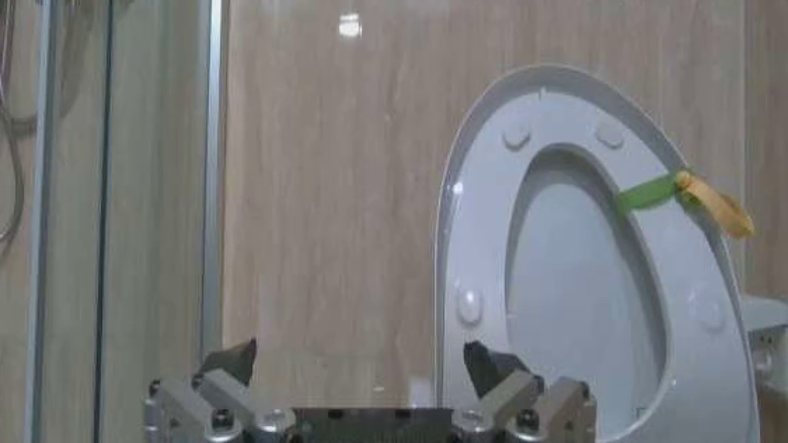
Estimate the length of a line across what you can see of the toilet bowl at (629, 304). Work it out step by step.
Real span ~ 37.7 cm
Edges: (436, 304), (739, 304)
Span in the image = 739 - 436 = 303 px
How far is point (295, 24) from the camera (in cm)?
98.5
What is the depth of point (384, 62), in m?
0.970
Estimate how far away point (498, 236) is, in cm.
62.2
